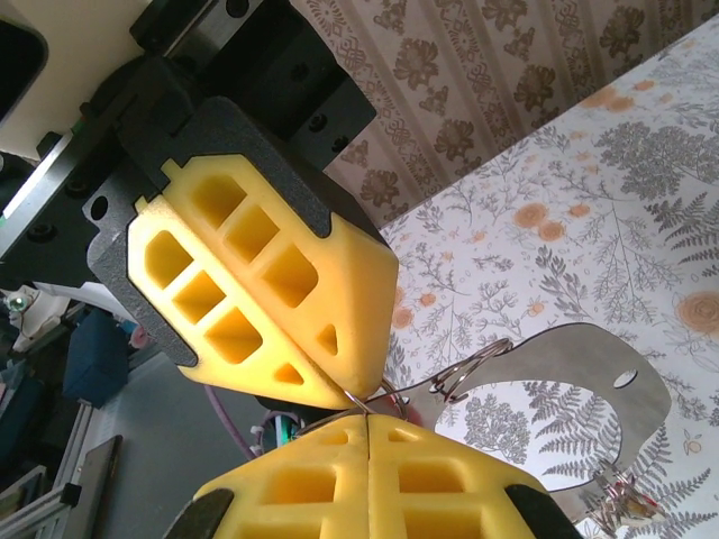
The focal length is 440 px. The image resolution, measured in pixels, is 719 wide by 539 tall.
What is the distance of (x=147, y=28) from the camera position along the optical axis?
0.105 meters

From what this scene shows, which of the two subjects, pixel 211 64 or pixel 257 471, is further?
pixel 211 64

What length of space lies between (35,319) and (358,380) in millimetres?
1381

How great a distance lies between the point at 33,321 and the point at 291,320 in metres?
1.376

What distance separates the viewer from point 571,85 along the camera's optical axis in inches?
26.77

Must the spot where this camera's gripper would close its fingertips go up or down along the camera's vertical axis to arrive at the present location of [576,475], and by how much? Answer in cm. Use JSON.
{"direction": "down", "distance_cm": 12.8}

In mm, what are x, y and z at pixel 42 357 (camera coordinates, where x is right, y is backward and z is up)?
(-873, -1180, -241)

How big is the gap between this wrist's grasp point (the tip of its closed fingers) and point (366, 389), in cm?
1.0

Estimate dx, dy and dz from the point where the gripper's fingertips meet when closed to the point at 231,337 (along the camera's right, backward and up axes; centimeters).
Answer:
(-3.1, -0.8, 2.0)

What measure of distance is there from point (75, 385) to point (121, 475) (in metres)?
0.205

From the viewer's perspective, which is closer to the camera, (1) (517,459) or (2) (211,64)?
(2) (211,64)

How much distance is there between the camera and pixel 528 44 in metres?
0.627

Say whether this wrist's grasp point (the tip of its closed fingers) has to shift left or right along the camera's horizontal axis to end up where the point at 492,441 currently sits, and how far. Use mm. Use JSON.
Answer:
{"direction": "right", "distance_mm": 116}

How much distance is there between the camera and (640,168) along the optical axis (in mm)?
492

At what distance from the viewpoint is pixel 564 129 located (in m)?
0.600

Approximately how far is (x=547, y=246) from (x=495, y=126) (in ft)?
0.935

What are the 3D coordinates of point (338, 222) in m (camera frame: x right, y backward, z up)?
(-0.005, -0.089, 0.009)

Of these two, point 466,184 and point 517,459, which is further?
point 466,184

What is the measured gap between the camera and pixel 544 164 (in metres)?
0.580

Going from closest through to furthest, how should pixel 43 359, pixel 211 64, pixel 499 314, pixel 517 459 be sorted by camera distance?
pixel 211 64, pixel 517 459, pixel 499 314, pixel 43 359

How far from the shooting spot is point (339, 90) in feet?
0.438

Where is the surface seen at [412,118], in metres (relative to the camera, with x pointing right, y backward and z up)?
(0.075, -0.660, 0.227)

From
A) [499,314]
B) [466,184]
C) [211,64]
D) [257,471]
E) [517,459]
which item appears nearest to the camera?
[257,471]

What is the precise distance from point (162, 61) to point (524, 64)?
0.666 meters

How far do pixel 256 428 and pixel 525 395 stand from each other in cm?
33.0

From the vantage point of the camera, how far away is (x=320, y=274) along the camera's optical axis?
91mm

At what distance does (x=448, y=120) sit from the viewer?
2.212 feet
